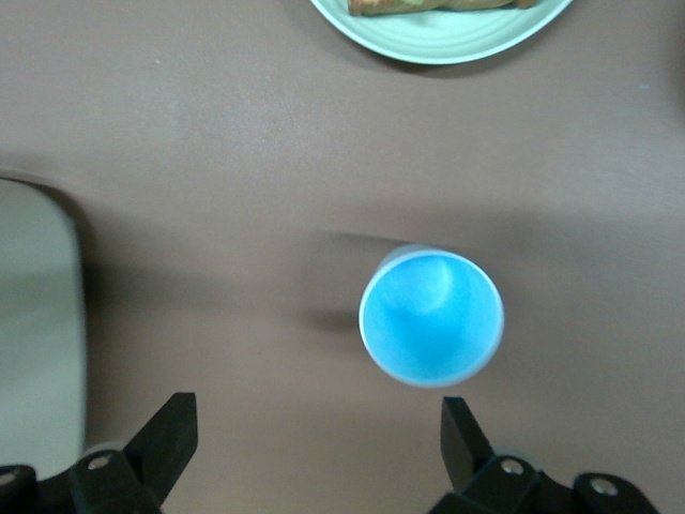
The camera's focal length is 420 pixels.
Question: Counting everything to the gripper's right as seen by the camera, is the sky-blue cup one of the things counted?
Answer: Yes

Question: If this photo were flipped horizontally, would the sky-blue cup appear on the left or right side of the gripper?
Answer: Left

